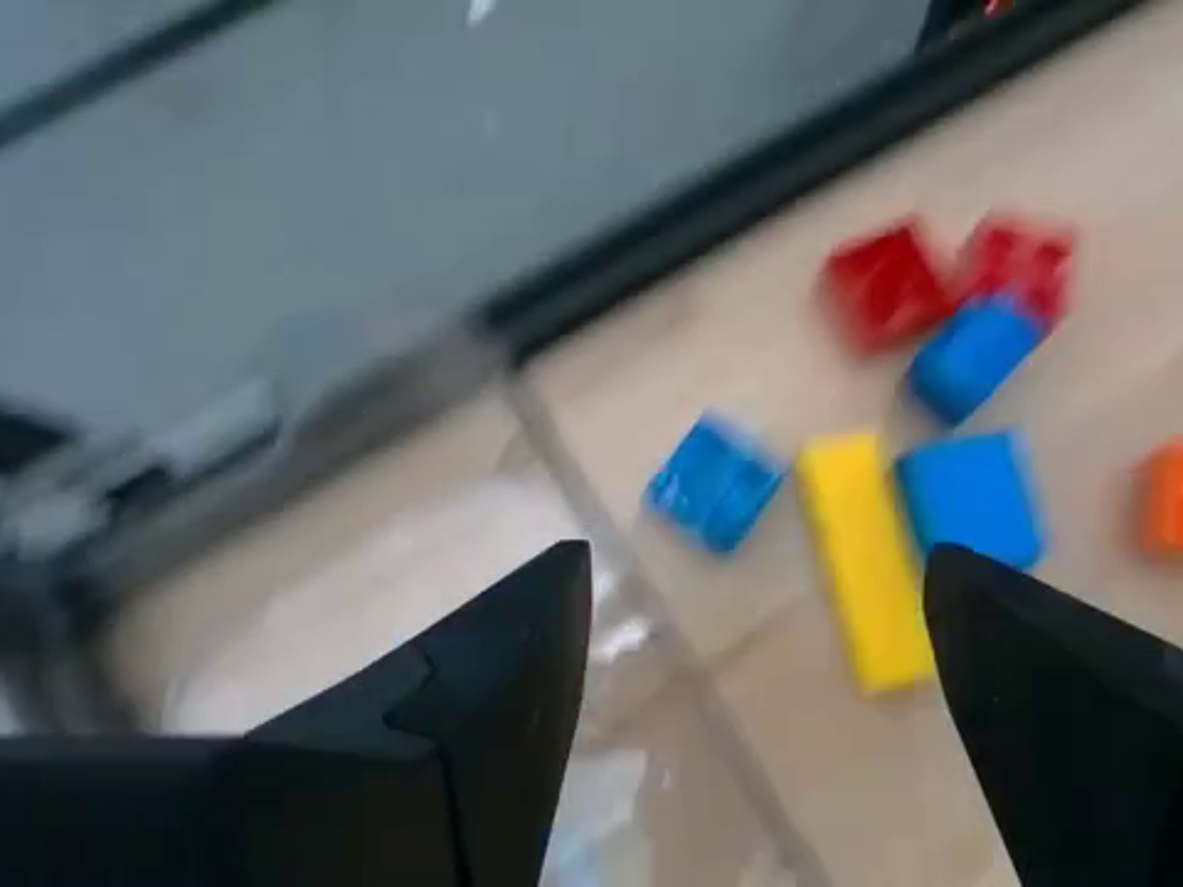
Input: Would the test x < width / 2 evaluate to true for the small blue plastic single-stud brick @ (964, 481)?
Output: no
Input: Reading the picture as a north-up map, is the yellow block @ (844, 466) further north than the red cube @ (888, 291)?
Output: no
